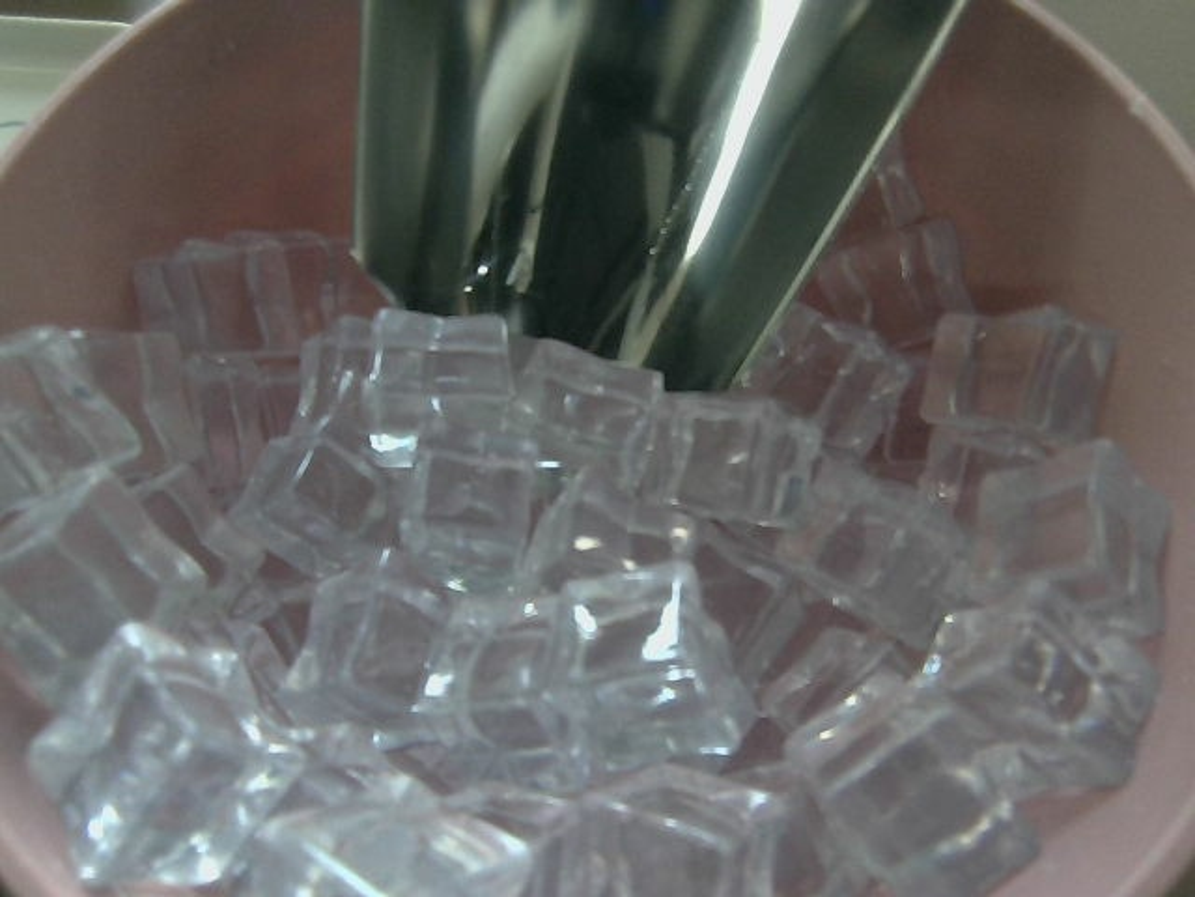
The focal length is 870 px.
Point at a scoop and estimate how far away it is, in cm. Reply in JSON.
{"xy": [617, 169], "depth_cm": 15.3}
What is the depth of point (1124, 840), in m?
0.11
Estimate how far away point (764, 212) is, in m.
0.14
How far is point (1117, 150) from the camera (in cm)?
15.5
